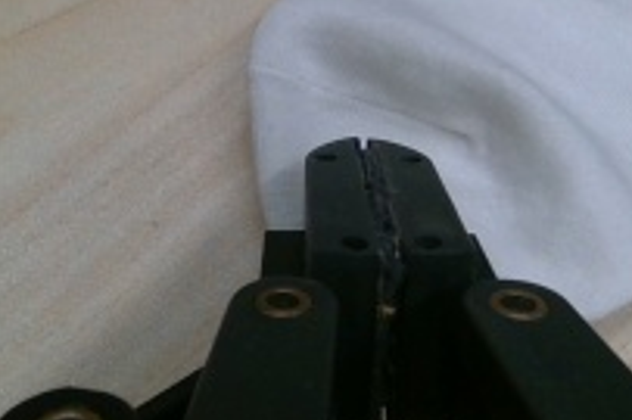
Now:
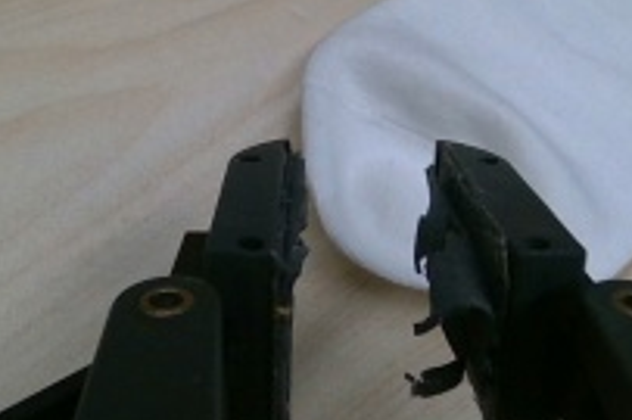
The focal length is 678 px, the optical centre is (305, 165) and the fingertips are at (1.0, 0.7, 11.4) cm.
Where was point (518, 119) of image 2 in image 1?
[526, 86]
